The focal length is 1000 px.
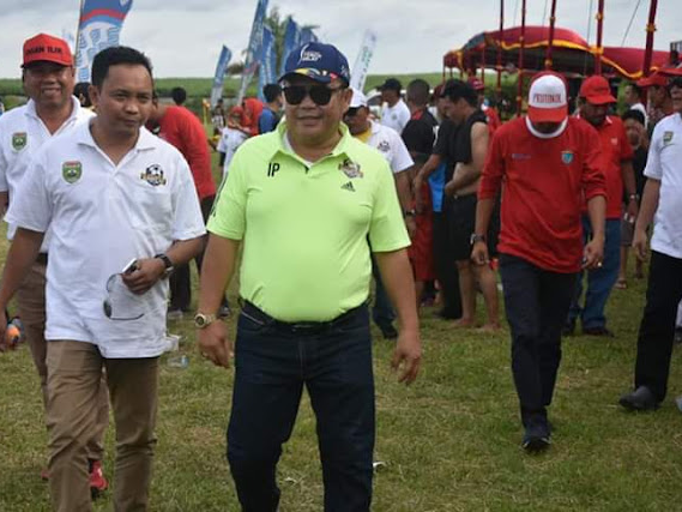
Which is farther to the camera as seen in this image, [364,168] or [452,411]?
[452,411]

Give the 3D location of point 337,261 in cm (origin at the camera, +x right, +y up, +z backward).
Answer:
(-1, -2, -372)

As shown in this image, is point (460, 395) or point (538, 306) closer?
point (538, 306)

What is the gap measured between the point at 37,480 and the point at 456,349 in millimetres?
4083

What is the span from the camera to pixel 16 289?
435 centimetres

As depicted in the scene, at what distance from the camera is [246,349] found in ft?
12.6

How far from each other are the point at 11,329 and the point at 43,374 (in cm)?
44

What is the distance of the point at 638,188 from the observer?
38.9ft

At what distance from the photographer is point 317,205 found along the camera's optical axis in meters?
3.70

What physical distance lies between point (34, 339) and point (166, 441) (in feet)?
4.30

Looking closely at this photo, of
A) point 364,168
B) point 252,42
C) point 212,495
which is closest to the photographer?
point 364,168

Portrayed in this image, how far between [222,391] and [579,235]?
281 centimetres

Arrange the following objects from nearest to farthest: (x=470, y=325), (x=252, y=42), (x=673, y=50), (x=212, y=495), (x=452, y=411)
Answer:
1. (x=212, y=495)
2. (x=452, y=411)
3. (x=470, y=325)
4. (x=673, y=50)
5. (x=252, y=42)

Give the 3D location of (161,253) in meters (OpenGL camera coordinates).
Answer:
(-0.77, 0.01, -4.29)

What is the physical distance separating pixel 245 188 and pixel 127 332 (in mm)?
864

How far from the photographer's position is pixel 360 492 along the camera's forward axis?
386cm

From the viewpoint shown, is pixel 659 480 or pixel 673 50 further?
pixel 673 50

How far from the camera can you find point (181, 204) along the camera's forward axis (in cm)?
437

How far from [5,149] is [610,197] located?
5930 mm

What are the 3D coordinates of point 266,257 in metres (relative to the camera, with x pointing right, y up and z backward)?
(-0.28, 0.00, -3.74)

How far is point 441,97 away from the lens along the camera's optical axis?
9.67 metres

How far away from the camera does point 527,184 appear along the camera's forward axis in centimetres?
594

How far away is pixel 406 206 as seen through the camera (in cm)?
881
